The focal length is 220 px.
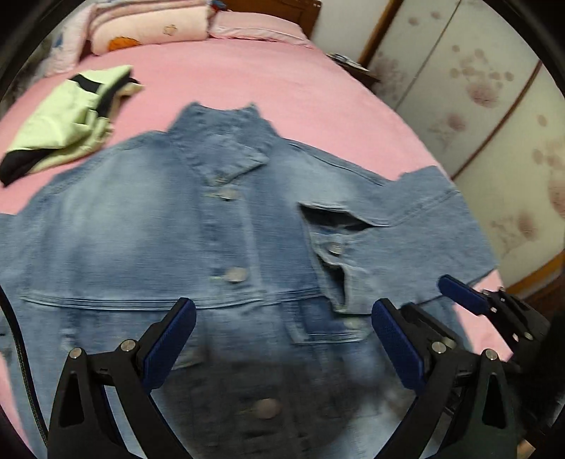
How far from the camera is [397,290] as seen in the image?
189mm

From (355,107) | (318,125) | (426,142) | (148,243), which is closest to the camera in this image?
(148,243)

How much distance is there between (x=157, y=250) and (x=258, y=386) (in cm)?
13.7

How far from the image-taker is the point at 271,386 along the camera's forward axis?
13.3 centimetres

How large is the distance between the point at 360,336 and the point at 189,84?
54.5cm

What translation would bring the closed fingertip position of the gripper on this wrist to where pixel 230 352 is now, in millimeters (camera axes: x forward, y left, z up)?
(10, 36, -47)

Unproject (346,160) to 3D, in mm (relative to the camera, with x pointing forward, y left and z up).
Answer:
(310, -100, 121)

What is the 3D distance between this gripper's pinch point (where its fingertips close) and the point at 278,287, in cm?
4.8

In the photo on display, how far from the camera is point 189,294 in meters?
0.155

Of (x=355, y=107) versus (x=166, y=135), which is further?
(x=355, y=107)

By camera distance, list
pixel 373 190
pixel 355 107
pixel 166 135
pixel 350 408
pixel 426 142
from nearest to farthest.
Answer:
pixel 350 408, pixel 166 135, pixel 373 190, pixel 355 107, pixel 426 142

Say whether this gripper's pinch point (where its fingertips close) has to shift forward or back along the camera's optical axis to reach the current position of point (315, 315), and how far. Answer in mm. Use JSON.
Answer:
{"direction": "forward", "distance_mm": 43}

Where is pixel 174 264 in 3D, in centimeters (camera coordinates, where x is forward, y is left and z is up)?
(16.5, 8.8, -2.1)

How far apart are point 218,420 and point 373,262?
0.196m

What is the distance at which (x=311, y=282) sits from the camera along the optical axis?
18.9 centimetres

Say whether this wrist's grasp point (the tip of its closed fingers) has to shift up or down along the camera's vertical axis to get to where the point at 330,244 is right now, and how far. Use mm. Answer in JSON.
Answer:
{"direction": "up", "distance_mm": 30}

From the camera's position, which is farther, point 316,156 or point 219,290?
point 316,156

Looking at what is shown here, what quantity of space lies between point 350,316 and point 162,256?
17.1 cm

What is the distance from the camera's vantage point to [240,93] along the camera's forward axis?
1.221 ft

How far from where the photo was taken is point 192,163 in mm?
228

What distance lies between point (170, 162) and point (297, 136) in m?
0.201

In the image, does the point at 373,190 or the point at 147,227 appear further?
the point at 373,190

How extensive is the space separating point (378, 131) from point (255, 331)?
1.612 feet

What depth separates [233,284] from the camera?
169mm

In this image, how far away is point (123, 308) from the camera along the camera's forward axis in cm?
13.1

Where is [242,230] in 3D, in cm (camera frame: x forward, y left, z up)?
(20.0, 3.5, 0.9)

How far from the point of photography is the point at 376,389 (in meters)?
0.141
